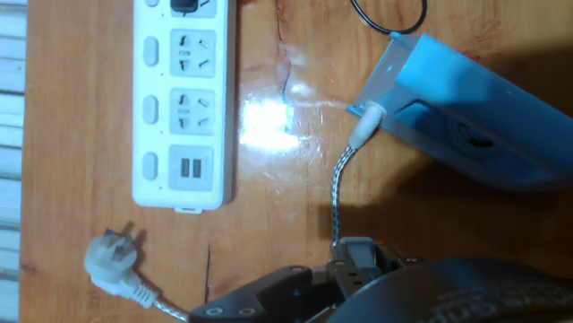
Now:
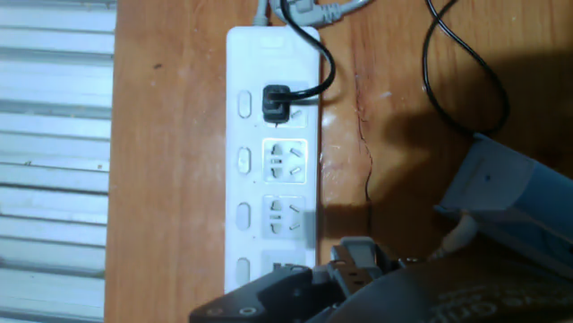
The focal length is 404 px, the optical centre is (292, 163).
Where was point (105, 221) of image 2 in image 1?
[21, 122]
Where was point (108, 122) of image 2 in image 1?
[24, 20]
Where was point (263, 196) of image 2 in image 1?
[171, 90]
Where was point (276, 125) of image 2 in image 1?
[184, 14]
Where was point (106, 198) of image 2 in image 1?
[23, 98]
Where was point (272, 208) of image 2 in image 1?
[181, 103]
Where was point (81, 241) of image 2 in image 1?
out of view
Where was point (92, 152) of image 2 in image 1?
[10, 51]
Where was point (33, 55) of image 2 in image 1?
out of view
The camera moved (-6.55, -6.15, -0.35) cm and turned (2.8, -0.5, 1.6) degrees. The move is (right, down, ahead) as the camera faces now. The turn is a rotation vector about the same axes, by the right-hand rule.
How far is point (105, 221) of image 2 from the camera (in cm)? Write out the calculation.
In image 1: (21, 122)
Lens distortion: small
Corrected for the turn = (21, 122) rotated by (-2.8, 0.5, -1.6) degrees = (26, 149)
Disparity in x = 26 - 105 = -79 px
Pixels from centre = 26 - 292 = -266 px
Depth = (focal length * move right - pixels from centre * move ahead) / disparity = (404 * (-6.55) - (-266) * (-0.35)) / (-79) = (-2646.2 - 93.1) / (-79) = -2739.3 / (-79) = 34.7 cm
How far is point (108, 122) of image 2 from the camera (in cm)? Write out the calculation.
In image 1: (24, 20)
Lens distortion: small
Corrected for the turn = (24, 20) rotated by (-2.8, 0.5, -1.6) degrees = (30, 50)
Disparity in x = 30 - 108 = -78 px
Pixels from centre = 30 - 292 = -262 px
Depth = (focal length * move right - pixels from centre * move ahead) / disparity = (404 * (-6.55) - (-262) * (-0.35)) / (-78) = (-2646.2 - 91.7) / (-78) = -2737.9 / (-78) = 35.1 cm
